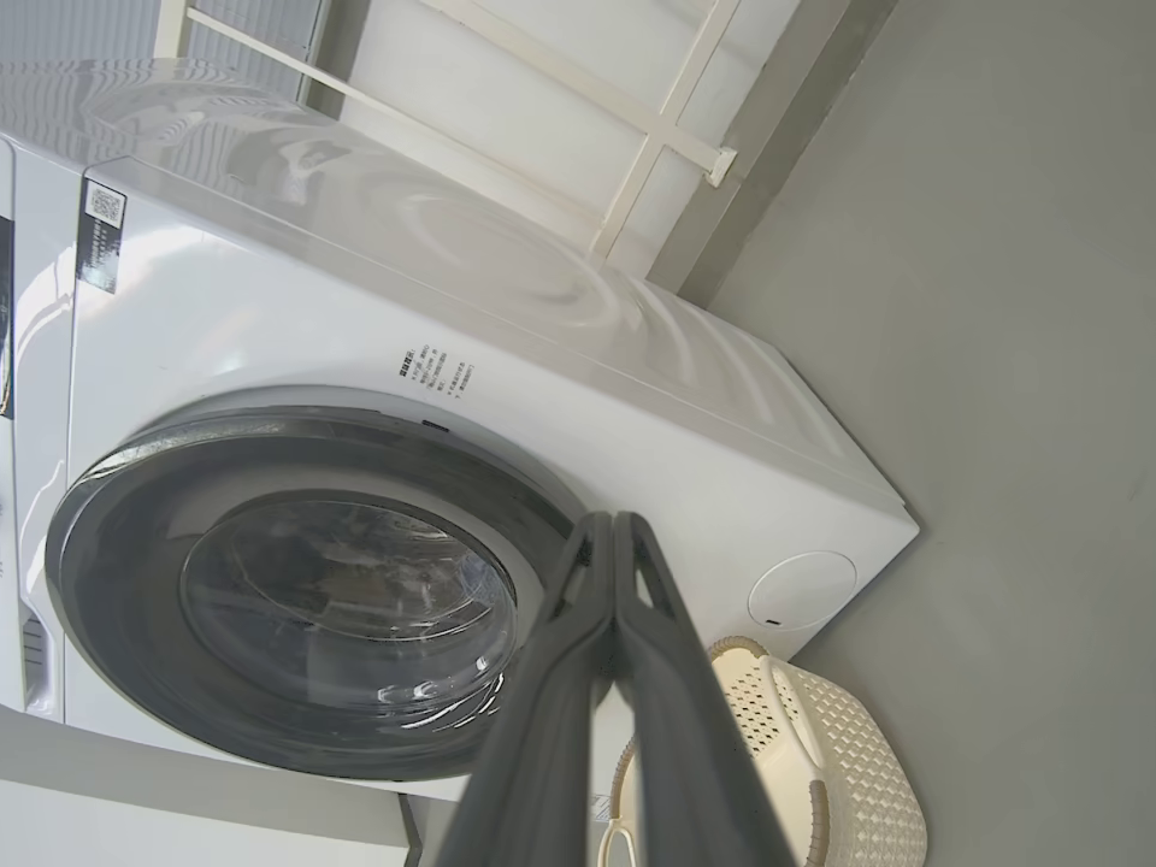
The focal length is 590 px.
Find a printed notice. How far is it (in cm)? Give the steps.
Position in the image: (432, 369)
Endpoints: (404, 354), (467, 386)
Size in the image = sqrt((467 - 404)^2 + (386 - 354)^2) = 71 px
True size: about 4.6 cm
Distance = focal length * true size / size in the image = 590 * 4.6 / 71 = 38.2 cm
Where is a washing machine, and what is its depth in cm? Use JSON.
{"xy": [288, 389], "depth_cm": 38.8}
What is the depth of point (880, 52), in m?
0.90
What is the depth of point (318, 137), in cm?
55.1
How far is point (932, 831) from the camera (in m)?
0.42
